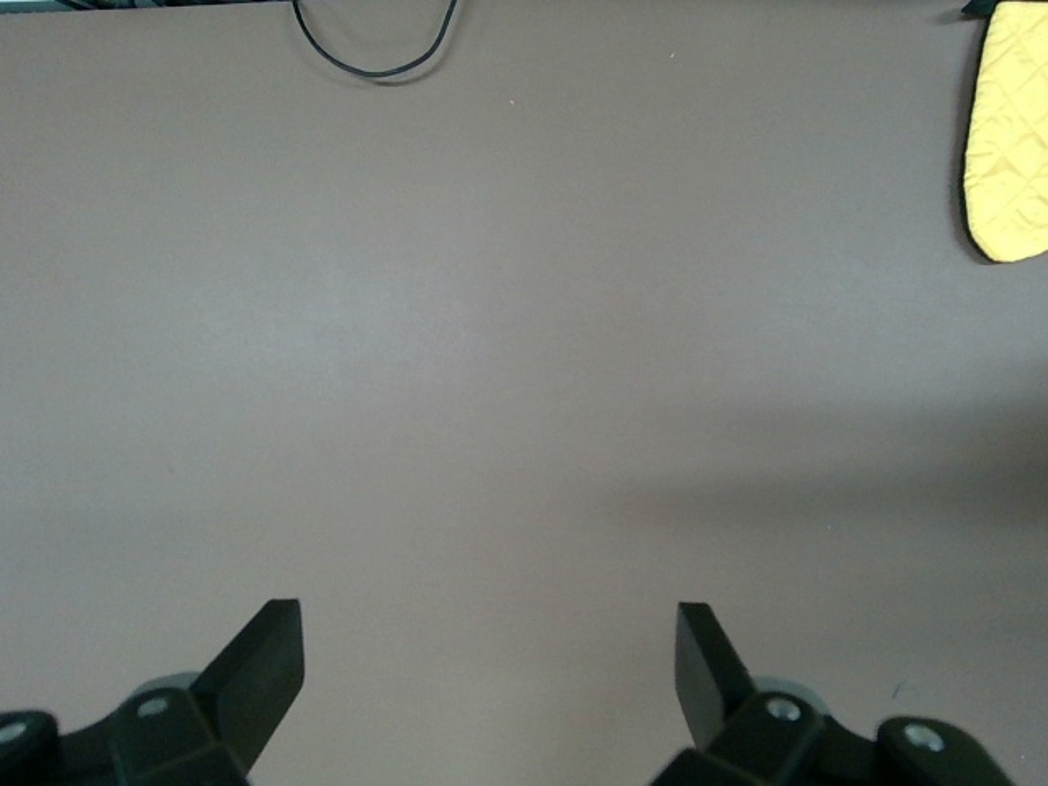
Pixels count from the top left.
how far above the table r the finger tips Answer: The tips are 45.0 cm up.
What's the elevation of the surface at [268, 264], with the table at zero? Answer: It's 0.0 cm up.
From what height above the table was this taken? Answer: The camera is at 61.0 cm.
